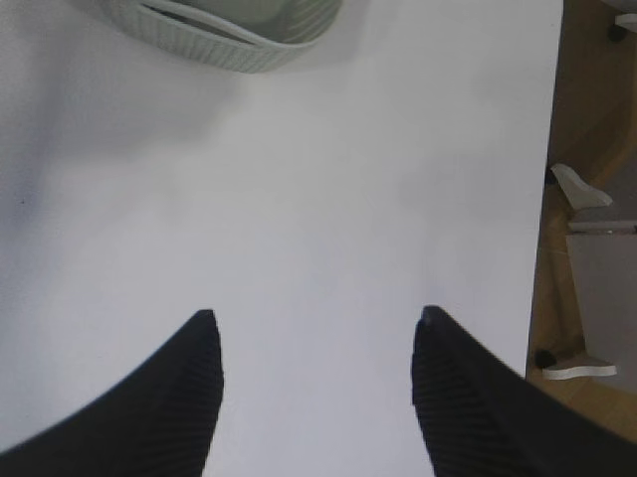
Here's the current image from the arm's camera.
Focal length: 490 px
Q1. what depth is the basket at 230,35 at
(Unit: cm) Format: JSON
A1. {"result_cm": 28}

Q2. Determine the lateral and vertical displacement of the end effector required to align it with the basket at 230,35 in the gripper's frame. (Unit: cm) Format: JSON Count right and up as positive.
A2. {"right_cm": -4, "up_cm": 5}

